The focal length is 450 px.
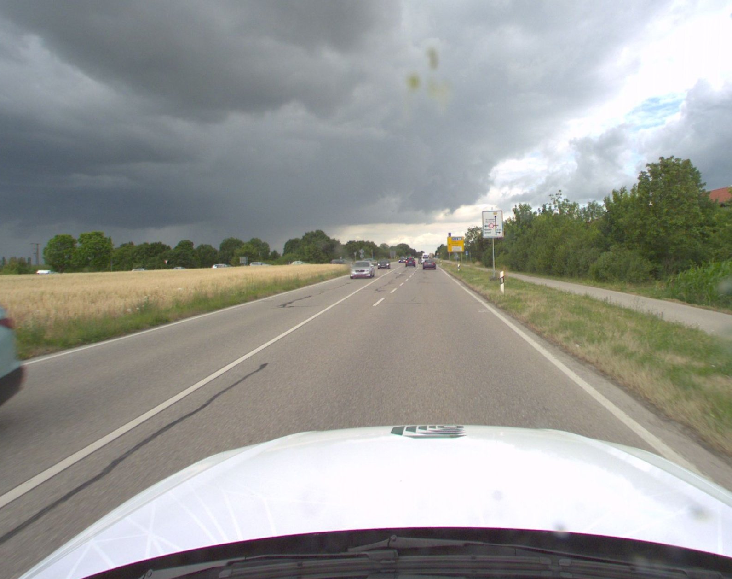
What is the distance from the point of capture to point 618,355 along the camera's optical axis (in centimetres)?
583

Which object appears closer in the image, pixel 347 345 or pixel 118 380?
pixel 118 380

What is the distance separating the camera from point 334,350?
25.4 ft

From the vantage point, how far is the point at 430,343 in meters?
7.96

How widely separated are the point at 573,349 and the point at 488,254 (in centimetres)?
6251

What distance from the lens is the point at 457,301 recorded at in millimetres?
15480

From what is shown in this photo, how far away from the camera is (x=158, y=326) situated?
12.8m

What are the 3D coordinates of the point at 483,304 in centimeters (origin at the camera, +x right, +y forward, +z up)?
(391, 1432, -48)

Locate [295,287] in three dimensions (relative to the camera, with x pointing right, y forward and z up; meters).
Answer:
(-3.93, 26.81, 0.18)

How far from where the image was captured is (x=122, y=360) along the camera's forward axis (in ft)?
26.2

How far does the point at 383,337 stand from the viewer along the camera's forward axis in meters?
8.77

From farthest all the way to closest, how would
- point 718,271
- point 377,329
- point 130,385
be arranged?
point 718,271 > point 377,329 > point 130,385

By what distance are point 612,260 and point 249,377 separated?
22613 millimetres

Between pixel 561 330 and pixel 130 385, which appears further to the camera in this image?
pixel 561 330

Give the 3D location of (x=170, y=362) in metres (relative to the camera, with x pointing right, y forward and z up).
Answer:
(-3.03, 7.67, -1.11)

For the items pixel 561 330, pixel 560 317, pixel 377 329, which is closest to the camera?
pixel 561 330

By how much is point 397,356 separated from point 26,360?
14.5ft

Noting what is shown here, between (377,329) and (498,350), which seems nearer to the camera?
(498,350)

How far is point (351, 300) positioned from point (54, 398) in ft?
40.7

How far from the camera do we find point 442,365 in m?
6.29

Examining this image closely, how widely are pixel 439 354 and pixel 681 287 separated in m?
12.9

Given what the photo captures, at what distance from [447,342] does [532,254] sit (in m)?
37.6

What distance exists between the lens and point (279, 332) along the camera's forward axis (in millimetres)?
9949
